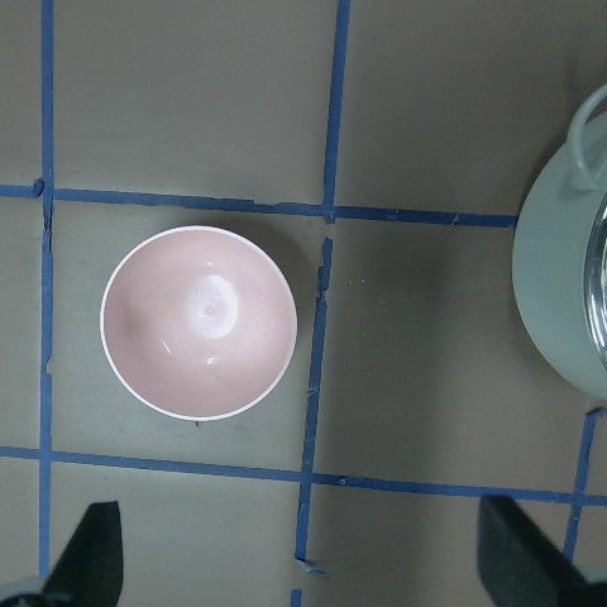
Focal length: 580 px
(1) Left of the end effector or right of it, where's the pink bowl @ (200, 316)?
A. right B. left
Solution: B
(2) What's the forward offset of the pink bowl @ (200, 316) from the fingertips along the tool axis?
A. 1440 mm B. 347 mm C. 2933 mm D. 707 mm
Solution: B
